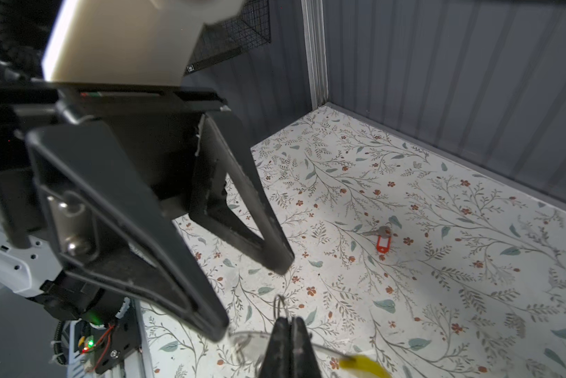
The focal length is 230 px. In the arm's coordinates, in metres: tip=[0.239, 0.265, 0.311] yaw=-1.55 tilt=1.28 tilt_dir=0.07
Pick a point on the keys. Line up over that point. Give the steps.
Keys: at (383, 238)
Spot straight below the gripper: (288, 330)
Gap right in the picture ≈ 0.137 m
Gap up in the picture ≈ 0.237 m
Picture right, in the arm's axes = (cos(yaw), sin(yaw)) = (cos(-1.55), sin(-1.55)) = (0.021, -1.000)
Picture up, in the arm's axes = (-sin(yaw), cos(yaw)) = (1.000, 0.021)
Move = gap right · picture right + gap up · picture up = 0.137 · (0.021, -1.000) + 0.237 · (1.000, 0.021) = (0.240, -0.132) m
New position = tip + move = (0.239, 0.265) + (0.240, -0.132) = (0.479, 0.133) m
Length of the move = √(0.240² + (-0.132)²) = 0.274 m
Already lined up (within 0.02 m)? 0.274 ≥ 0.02, so no
